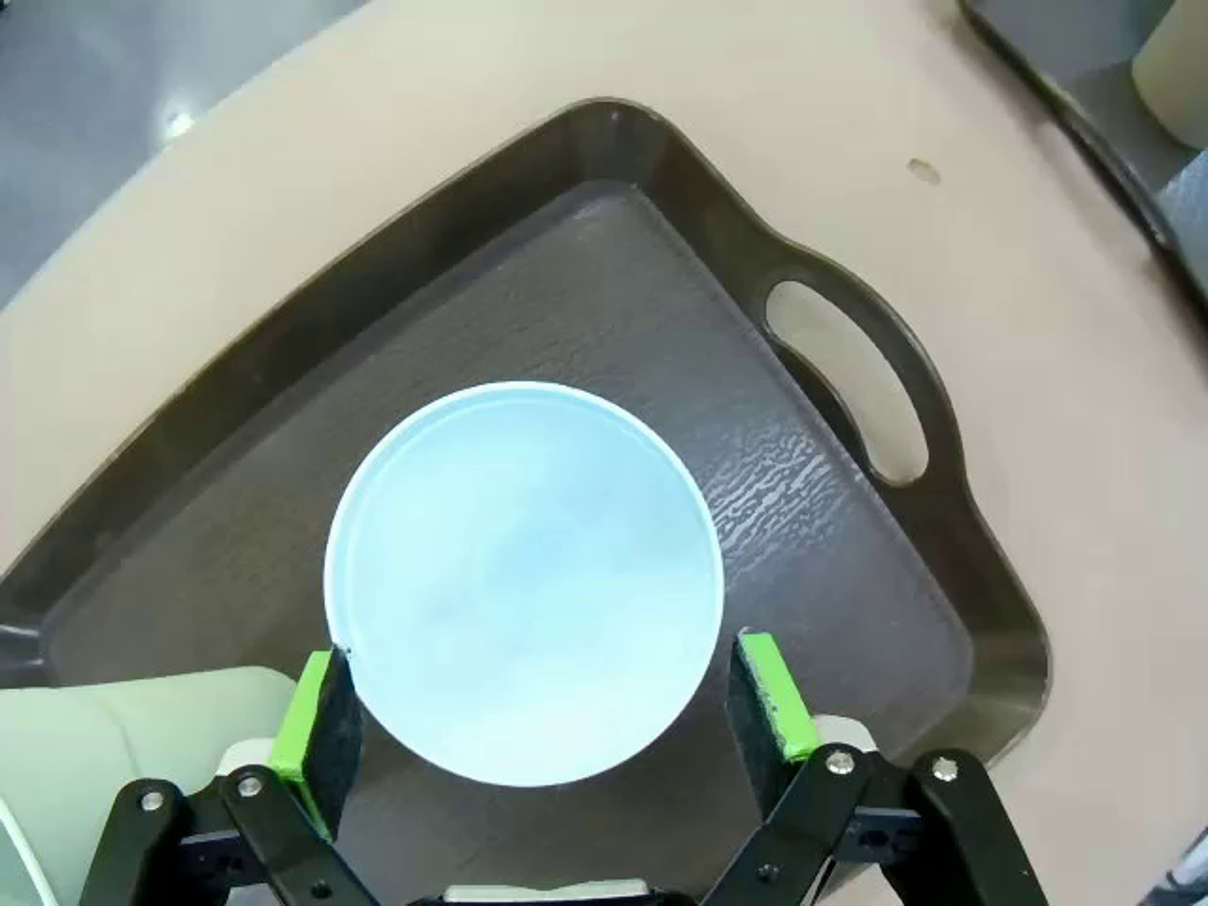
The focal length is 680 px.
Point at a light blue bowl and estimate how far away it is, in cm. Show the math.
Location: (521, 570)
Edges: (523, 384), (523, 786)
Span in the image = 786 − 384 = 402 px
True span ≈ 11.3 cm
Depth = focal length × true span ÷ span in the image = 680 × 11.3 ÷ 402 = 19.1 cm
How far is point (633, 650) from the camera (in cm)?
18.0
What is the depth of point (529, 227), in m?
0.256
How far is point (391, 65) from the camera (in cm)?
27.4
